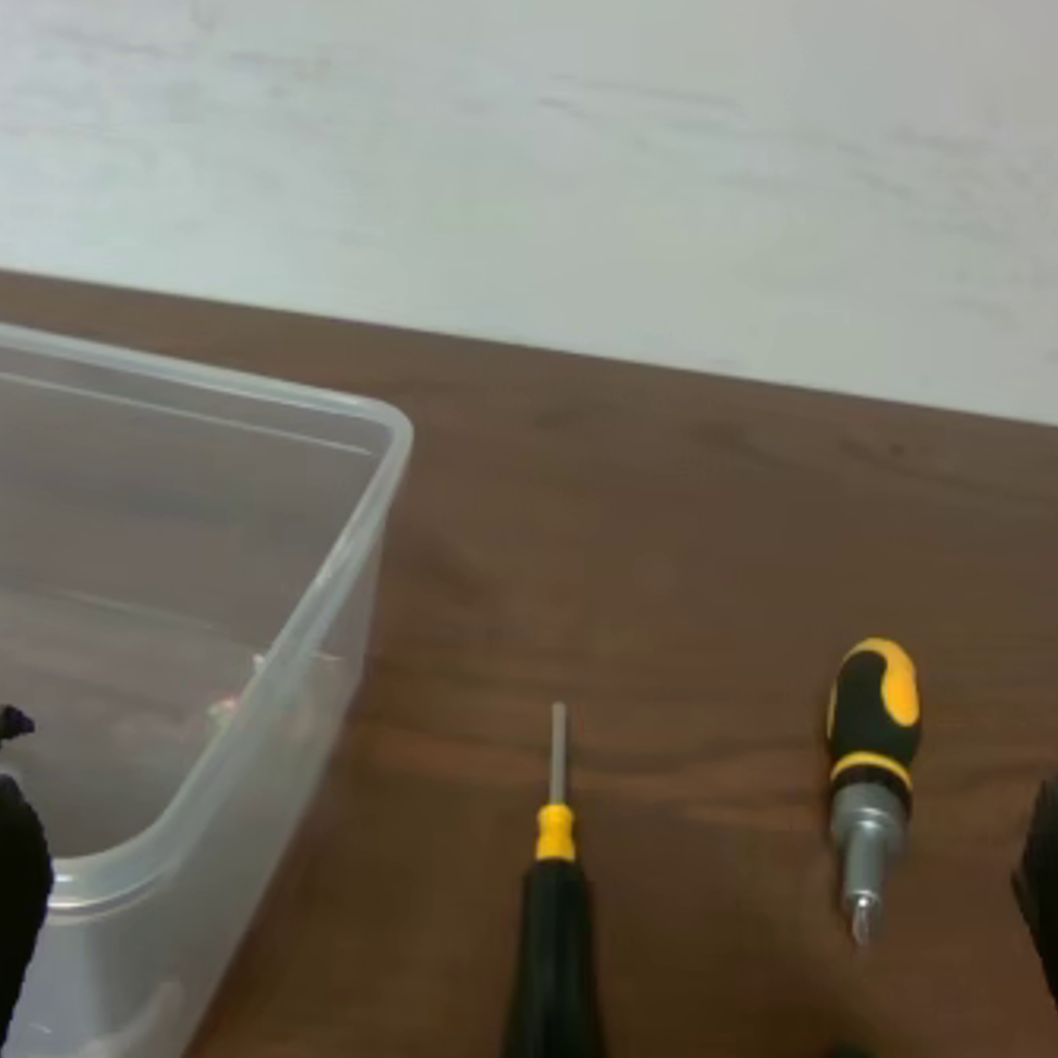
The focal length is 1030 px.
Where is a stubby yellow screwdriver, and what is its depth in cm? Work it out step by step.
Position in the image: (873, 696)
Opposite edges: (832, 791), (911, 791)
Size in the image = 911 - 832 = 79 px
Actual size: about 2.4 cm
Distance = focal length * actual size / size in the image = 1030 * 2.4 / 79 = 31.3 cm
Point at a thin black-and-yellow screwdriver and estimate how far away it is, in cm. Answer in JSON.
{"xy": [544, 993], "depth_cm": 25.6}
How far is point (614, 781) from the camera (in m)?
0.334
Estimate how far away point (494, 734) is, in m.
0.346
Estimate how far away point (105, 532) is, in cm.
34.9
